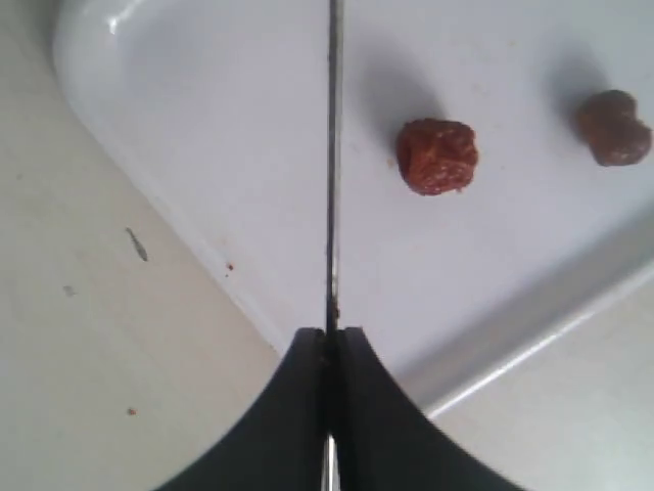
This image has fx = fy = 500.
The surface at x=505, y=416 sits 0.21 metres from the camera.
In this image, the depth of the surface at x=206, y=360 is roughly 0.20 metres.
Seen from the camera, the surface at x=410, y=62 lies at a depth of 0.17 metres.
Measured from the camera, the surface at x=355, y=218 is 0.19 metres away.
